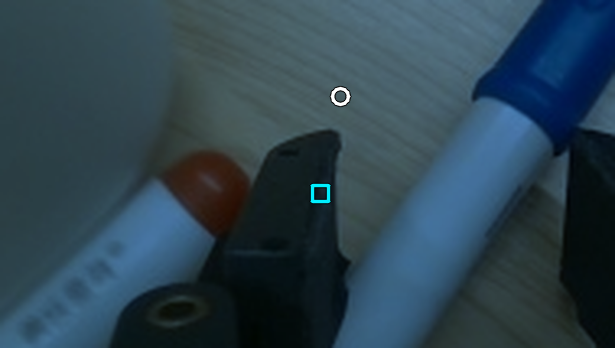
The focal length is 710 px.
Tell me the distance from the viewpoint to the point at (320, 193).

8.1 cm

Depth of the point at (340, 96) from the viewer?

12.0 cm

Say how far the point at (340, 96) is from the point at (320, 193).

4.2 cm

